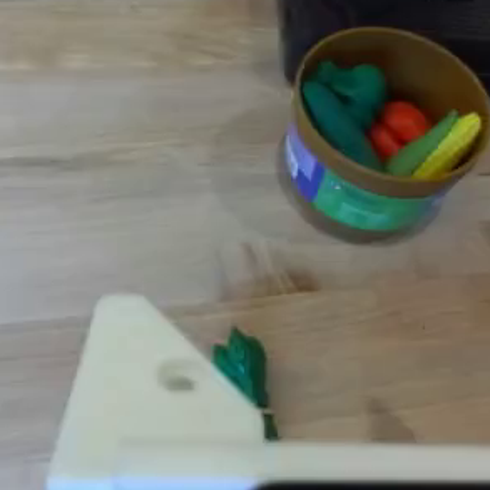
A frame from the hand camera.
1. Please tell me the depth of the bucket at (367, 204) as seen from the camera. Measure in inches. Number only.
16.3
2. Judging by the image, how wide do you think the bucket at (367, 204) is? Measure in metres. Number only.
0.129
